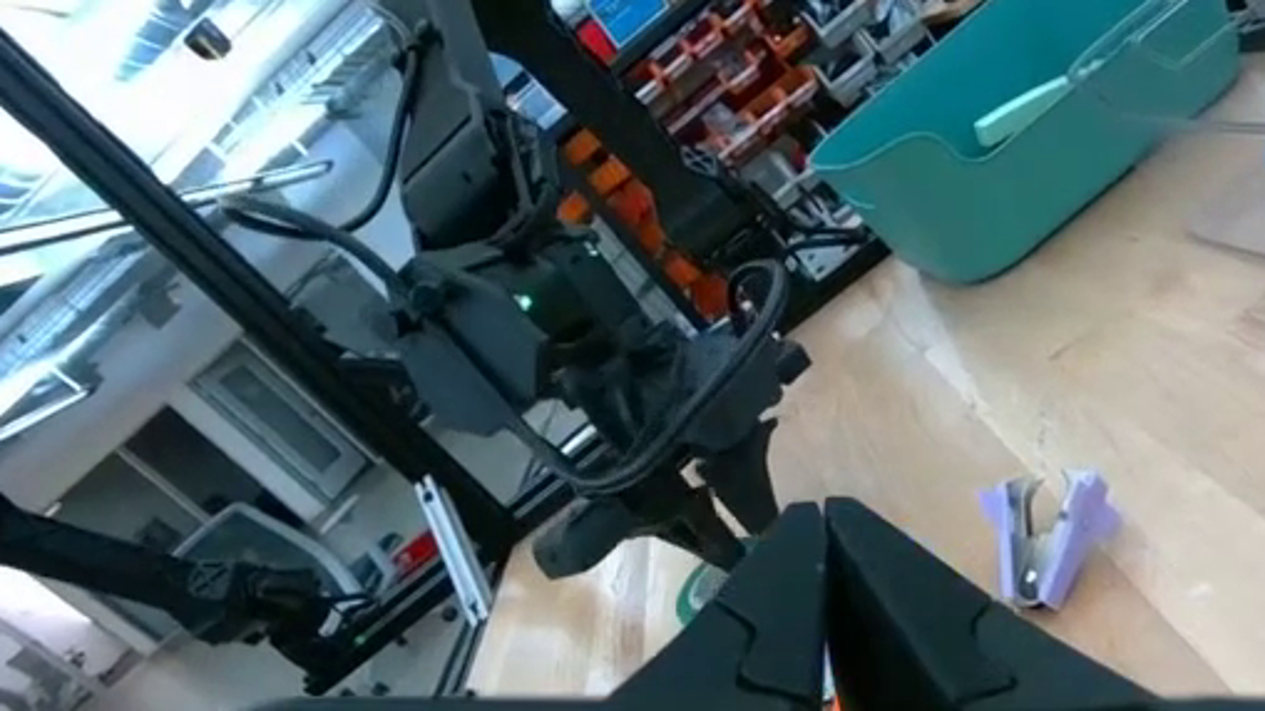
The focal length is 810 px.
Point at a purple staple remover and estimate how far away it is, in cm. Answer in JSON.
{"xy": [1042, 558], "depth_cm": 30.4}
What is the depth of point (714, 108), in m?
2.357
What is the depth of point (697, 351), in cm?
41.6
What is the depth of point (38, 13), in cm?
332.1
